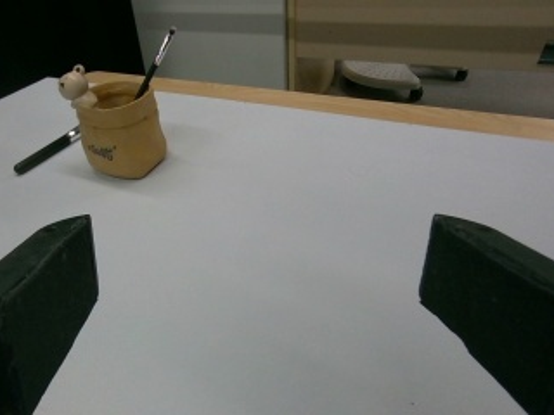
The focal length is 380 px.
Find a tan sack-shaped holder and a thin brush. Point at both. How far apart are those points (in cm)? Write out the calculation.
Tan sack-shaped holder: at (120, 130), depth ≈ 34.3 cm
Thin brush: at (156, 61), depth ≈ 35.9 cm
Difference in the image plane ≈ 7.6 cm
Depth difference = 35.9 - 34.3 = 1.6 cm
Straight-line distance = √(difference in the image plane² + depth difference²) = √(7.6² + 1.6²) = 7.8 cm
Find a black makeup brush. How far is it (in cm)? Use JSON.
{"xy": [45, 153], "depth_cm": 43.1}
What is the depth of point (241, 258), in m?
0.277
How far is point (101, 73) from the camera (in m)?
0.718
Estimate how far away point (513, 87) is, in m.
1.775
